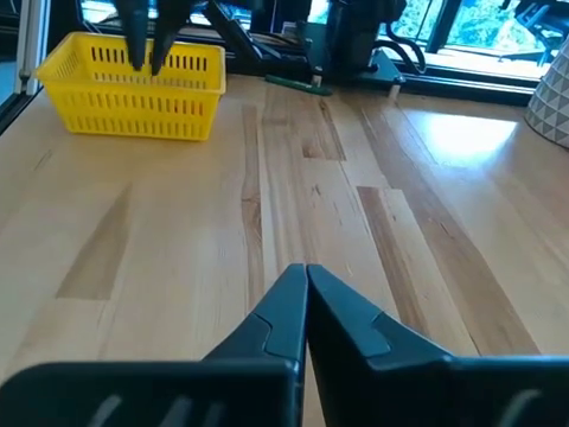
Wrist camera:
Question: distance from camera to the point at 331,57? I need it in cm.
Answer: 51.1

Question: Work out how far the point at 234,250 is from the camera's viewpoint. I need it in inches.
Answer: 10.6

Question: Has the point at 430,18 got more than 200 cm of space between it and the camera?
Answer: Yes.

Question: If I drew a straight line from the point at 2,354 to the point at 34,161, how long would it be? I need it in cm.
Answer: 17.3

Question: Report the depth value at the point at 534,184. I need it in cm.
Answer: 40.3

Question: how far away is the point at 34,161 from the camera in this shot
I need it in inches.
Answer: 12.1

